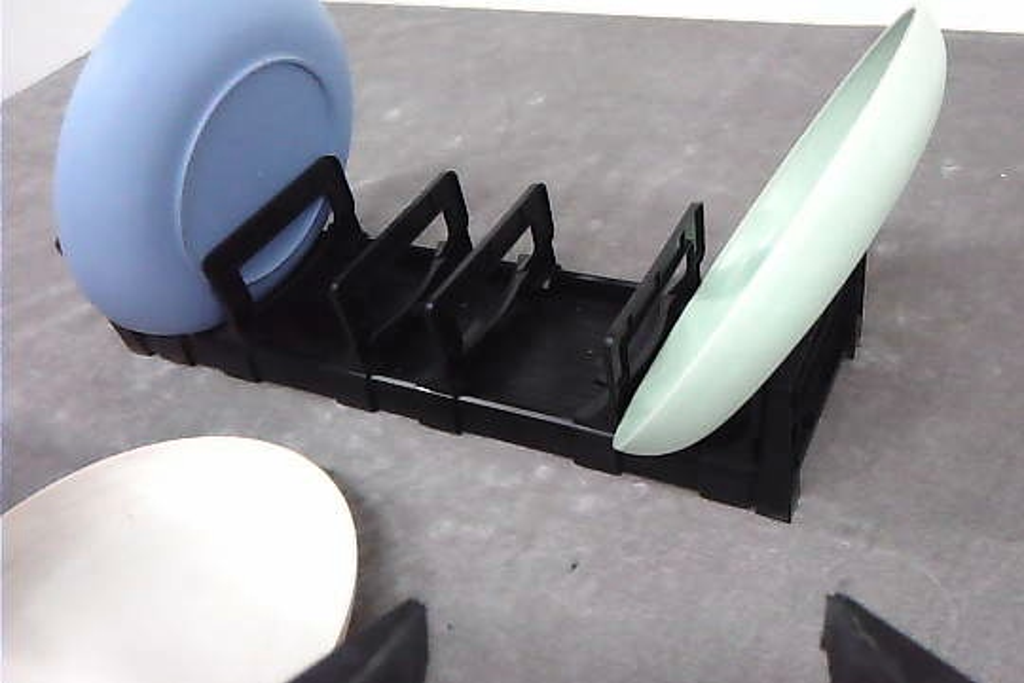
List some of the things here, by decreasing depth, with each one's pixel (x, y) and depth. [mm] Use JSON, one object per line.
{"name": "black dish rack", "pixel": [495, 338], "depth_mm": 449}
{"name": "light green plate", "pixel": [801, 239], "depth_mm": 244}

